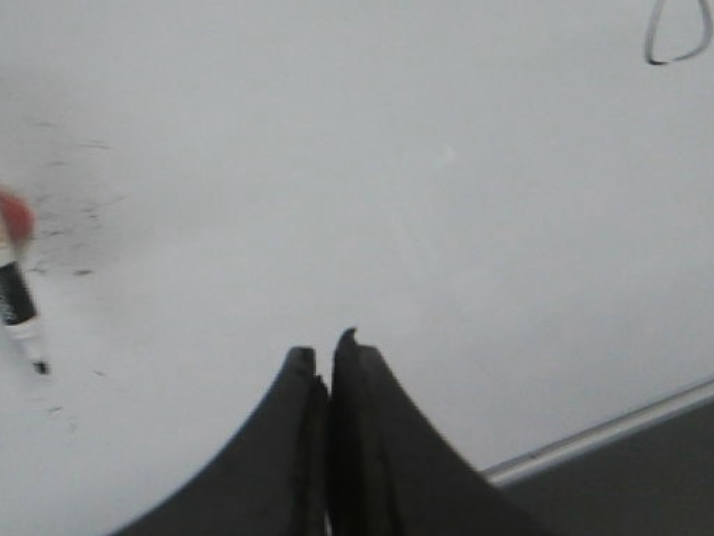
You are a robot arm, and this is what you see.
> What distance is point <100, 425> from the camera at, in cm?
Close to 37.0 cm.
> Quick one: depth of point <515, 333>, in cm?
That's 43.1 cm.
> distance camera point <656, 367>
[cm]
Looks like 47.6 cm.
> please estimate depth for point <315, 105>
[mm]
The camera is 341 mm from point <315, 105>.
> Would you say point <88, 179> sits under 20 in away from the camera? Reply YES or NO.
YES
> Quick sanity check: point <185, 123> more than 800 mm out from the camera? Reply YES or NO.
NO
